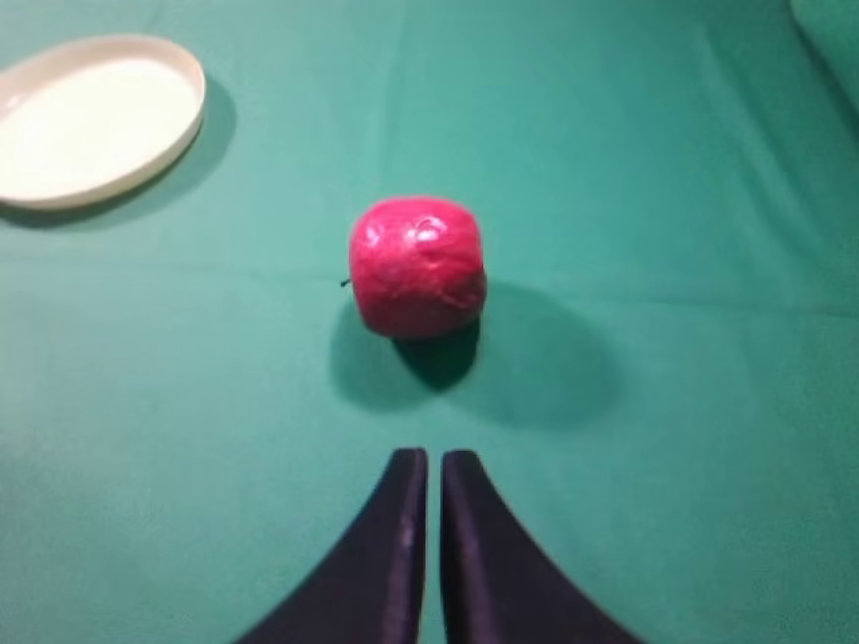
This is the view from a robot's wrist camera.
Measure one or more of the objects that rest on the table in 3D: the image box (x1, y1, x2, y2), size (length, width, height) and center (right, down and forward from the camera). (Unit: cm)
red apple: [349, 197, 487, 339]; [6.5, 5.6, 7.7]; [-0.5, -1.9, 35.1] cm

